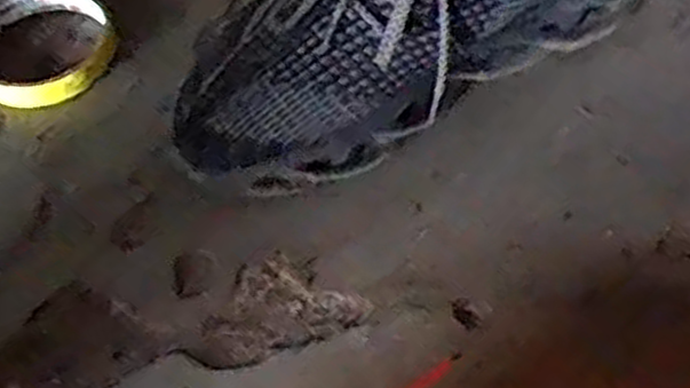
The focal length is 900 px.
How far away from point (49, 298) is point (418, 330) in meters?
0.171

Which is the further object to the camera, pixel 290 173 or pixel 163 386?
pixel 290 173

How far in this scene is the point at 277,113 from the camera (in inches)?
16.84

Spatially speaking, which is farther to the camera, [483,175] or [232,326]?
[483,175]

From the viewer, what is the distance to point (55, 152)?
470mm

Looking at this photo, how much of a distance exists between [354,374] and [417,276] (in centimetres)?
5.8

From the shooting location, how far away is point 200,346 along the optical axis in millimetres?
399

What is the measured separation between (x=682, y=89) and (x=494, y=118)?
106 mm

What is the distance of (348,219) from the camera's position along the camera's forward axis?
43.4 cm

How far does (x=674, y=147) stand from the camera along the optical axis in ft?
1.530

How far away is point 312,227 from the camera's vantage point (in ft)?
1.416

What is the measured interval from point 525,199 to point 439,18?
0.318 feet

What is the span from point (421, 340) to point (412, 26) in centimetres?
14.2

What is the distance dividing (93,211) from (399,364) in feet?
0.564

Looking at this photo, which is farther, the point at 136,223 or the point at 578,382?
the point at 136,223

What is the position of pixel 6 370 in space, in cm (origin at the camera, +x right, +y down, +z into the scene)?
(-14.9, 7.8, 39.3)

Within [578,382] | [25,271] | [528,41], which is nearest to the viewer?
[578,382]

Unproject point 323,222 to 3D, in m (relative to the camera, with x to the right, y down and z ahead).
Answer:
(-0.010, 0.014, 0.434)

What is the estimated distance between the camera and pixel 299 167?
0.436 metres

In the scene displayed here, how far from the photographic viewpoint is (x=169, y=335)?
40.3 centimetres

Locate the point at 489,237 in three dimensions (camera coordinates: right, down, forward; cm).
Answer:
(6.8, 2.0, 42.7)

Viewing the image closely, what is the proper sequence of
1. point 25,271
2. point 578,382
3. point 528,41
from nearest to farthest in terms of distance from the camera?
point 578,382 → point 25,271 → point 528,41

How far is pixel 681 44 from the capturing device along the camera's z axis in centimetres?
51.1
